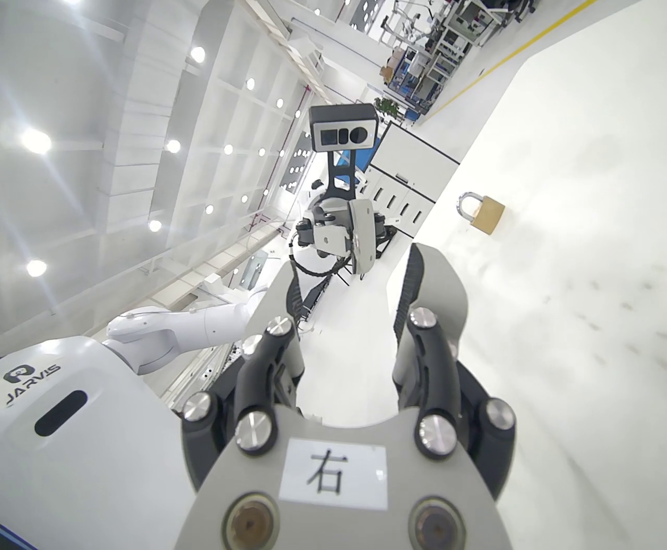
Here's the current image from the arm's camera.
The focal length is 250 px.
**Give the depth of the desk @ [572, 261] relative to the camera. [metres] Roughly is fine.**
0.2 m

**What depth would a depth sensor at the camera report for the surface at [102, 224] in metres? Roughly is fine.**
4.4 m

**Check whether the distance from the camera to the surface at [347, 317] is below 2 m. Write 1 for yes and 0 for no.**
0

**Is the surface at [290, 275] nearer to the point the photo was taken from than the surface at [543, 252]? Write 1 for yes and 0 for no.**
1

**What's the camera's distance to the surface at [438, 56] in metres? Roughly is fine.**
5.7 m

